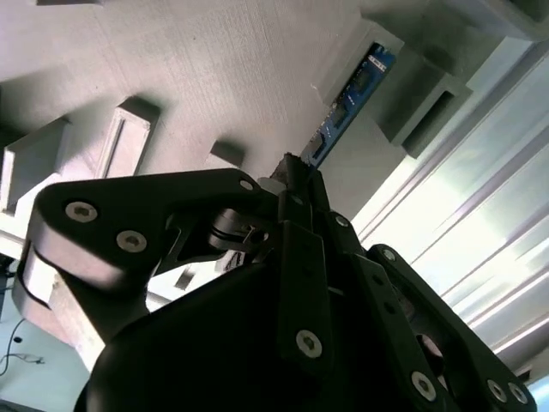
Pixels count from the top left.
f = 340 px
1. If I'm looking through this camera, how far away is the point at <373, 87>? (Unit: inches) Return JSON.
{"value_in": 5.3}
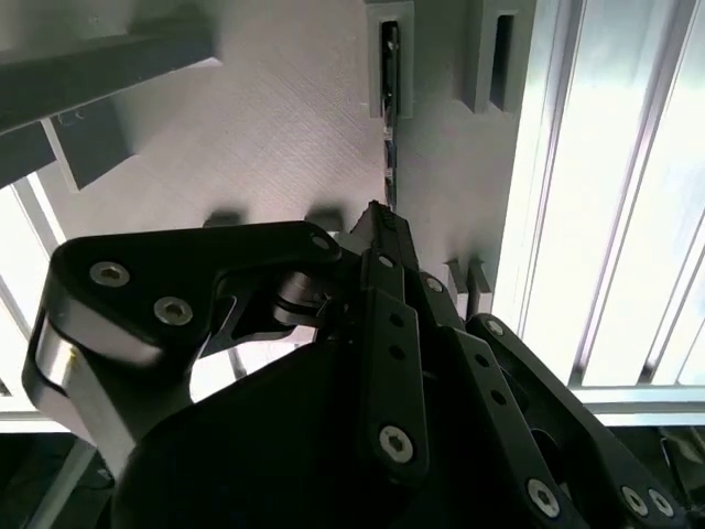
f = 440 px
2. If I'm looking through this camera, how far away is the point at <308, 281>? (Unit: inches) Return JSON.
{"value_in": 4.4}
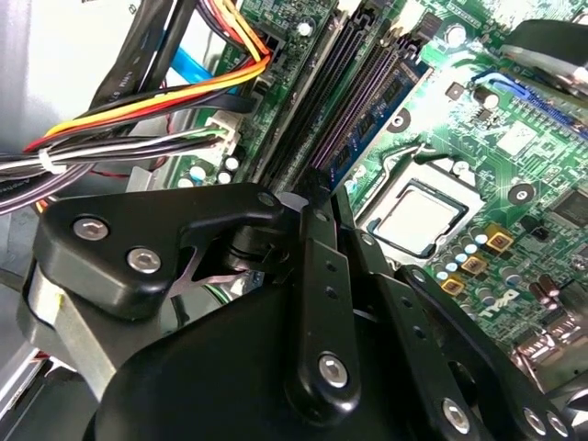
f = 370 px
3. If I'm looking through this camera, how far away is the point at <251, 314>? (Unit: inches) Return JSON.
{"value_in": 3.1}
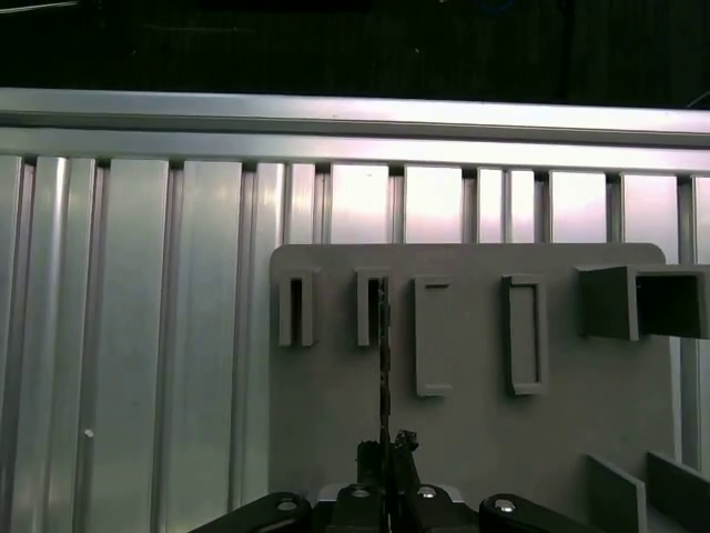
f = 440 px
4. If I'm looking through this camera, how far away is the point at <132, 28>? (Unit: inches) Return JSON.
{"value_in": 41.3}
